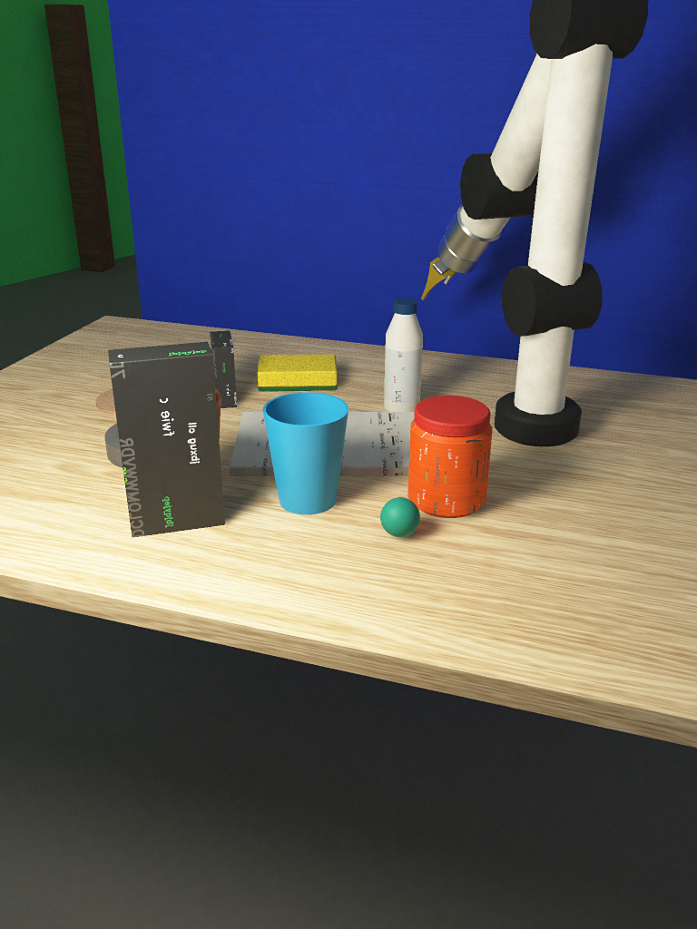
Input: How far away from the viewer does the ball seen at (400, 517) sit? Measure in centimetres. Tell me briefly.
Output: Approximately 83.6 cm.
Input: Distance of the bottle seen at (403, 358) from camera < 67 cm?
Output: Nope.
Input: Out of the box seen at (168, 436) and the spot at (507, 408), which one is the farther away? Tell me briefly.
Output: The spot at (507, 408) lies farther out.
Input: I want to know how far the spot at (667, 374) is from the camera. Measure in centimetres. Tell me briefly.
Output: Roughly 139.5 cm.
